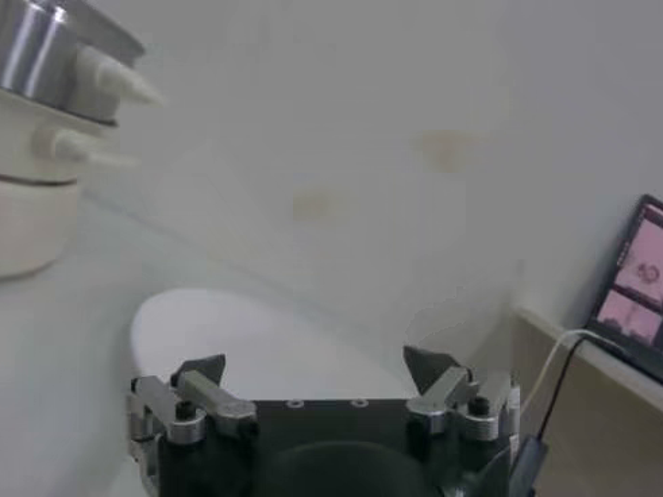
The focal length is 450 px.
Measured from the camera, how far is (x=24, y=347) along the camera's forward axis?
0.935 ft

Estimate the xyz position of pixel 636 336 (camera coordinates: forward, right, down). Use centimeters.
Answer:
(78.0, 51.1, 14.9)

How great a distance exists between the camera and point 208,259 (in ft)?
2.22

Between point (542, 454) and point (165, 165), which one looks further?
point (165, 165)

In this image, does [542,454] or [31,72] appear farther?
[542,454]

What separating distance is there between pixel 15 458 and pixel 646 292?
0.90m

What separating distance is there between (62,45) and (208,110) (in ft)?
1.30

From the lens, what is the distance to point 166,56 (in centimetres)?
67.2

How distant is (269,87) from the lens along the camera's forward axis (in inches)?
26.96

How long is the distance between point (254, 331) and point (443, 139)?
45.4cm

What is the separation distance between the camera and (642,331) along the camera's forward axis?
0.78m

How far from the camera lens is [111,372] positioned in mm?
309

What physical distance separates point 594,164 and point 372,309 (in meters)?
0.44

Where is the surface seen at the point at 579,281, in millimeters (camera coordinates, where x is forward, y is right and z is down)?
(809, 433, 58)

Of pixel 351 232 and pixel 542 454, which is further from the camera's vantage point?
pixel 351 232

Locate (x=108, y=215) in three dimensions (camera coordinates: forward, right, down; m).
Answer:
(0.639, -0.332, -0.049)

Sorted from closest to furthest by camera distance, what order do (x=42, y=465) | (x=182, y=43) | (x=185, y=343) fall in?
(x=42, y=465), (x=185, y=343), (x=182, y=43)

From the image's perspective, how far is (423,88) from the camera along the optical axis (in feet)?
2.35

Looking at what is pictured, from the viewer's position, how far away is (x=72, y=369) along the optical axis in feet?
0.95

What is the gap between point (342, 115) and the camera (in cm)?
70.5

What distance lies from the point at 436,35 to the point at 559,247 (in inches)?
16.11

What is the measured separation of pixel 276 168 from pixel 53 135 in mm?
418

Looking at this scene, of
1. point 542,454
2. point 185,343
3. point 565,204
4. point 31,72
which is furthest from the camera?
point 565,204
